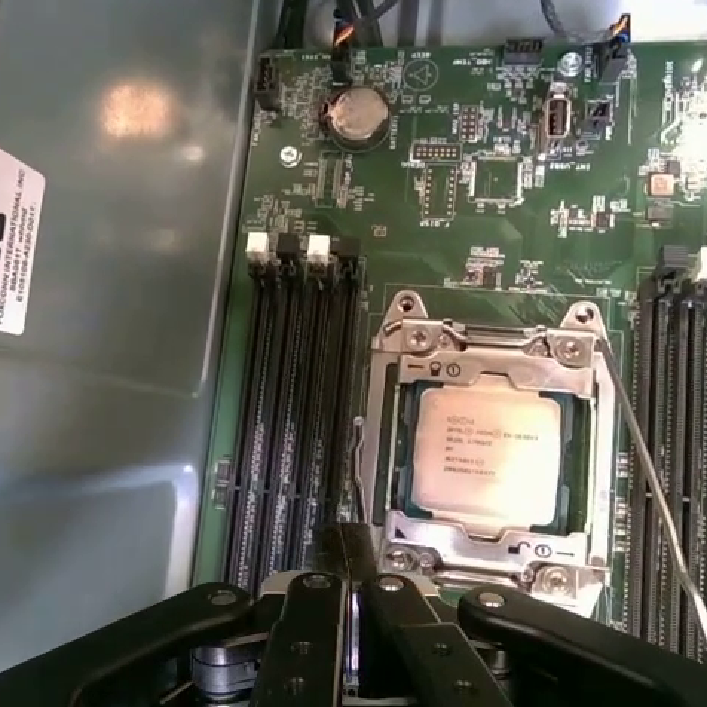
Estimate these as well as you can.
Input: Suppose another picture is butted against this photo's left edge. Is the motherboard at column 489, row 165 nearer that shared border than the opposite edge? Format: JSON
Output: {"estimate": "no"}
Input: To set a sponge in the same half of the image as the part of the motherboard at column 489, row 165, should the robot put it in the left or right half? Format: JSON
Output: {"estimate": "right"}
